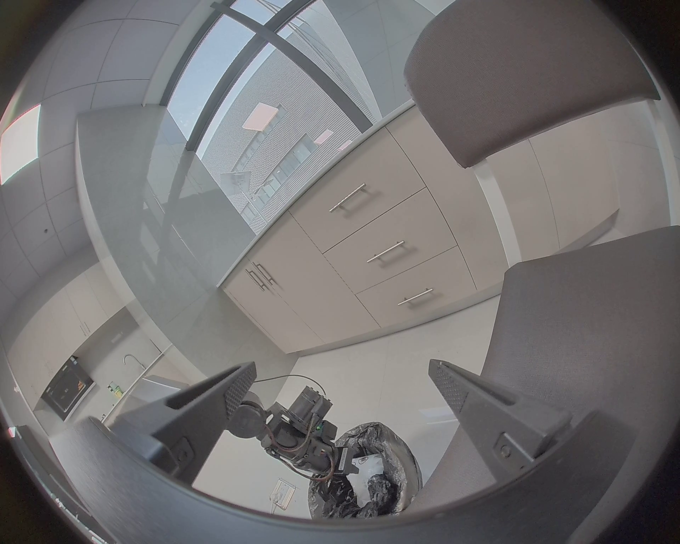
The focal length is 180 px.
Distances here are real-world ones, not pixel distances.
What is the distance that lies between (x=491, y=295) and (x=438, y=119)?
77.3 centimetres

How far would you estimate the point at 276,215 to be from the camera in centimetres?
70.9

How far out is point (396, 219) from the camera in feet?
1.882

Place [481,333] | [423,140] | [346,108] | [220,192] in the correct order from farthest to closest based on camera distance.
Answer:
[220,192] > [346,108] > [481,333] > [423,140]

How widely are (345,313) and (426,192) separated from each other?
617 millimetres

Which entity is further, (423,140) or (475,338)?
(475,338)

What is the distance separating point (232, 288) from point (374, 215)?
948 millimetres

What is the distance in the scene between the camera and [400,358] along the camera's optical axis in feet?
2.487

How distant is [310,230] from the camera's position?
69.0 centimetres

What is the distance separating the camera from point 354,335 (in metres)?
0.924

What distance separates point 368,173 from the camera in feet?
1.723

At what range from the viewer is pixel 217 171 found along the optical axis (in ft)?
4.076

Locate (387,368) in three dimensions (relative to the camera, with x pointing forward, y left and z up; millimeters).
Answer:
(750, -218, -432)

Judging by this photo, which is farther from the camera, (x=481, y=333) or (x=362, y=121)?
(x=362, y=121)

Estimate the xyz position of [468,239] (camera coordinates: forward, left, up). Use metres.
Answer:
(0.525, -0.427, 0.110)

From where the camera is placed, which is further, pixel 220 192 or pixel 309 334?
pixel 220 192

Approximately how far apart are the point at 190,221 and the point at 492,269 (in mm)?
1721

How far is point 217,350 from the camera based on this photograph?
2.952 feet

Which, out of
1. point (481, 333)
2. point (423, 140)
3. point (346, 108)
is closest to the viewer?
point (423, 140)

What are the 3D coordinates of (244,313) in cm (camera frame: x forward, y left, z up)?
(114.2, 64.4, -27.9)

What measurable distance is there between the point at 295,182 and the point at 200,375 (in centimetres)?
131.3

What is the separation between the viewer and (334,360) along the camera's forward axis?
3.420ft

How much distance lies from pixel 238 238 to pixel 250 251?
2.096ft
